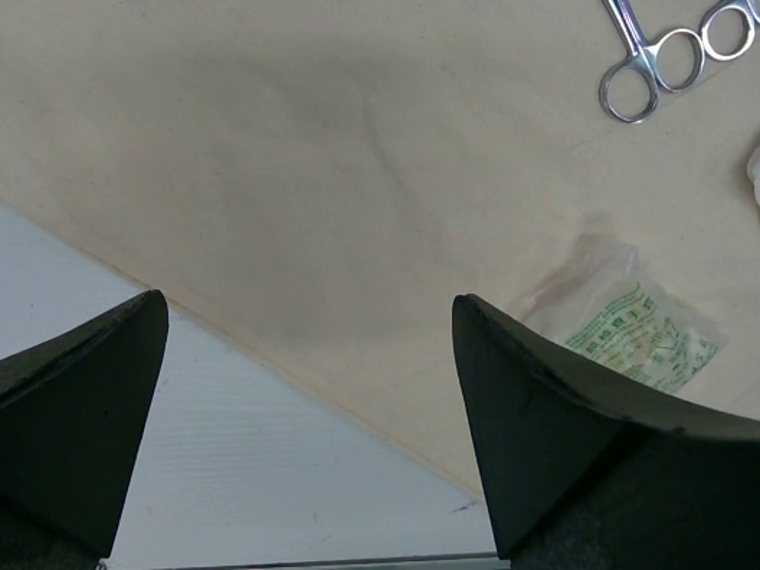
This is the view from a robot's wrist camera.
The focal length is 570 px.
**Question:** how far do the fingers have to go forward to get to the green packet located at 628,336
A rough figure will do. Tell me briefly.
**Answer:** About 64 mm, forward only.

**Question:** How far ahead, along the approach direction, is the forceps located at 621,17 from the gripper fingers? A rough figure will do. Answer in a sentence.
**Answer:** It's 170 mm.

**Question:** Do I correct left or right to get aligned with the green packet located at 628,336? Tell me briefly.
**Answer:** Right!

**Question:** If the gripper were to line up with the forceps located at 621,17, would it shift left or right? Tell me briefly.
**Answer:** Right, judging by the image.

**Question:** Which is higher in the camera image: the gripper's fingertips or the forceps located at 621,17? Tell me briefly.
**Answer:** The forceps located at 621,17 is higher in the camera image.

